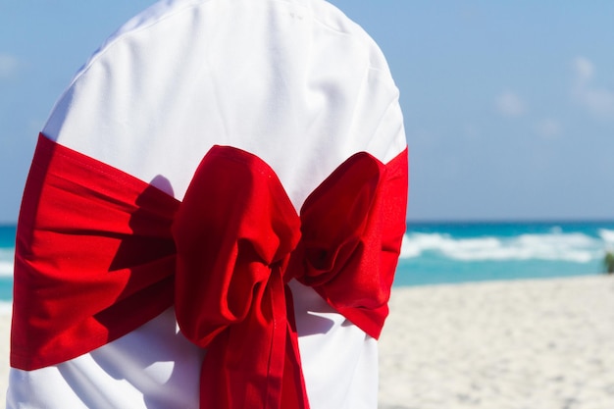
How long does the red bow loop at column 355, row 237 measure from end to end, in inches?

6.7 inches

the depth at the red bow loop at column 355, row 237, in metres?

1.262 metres

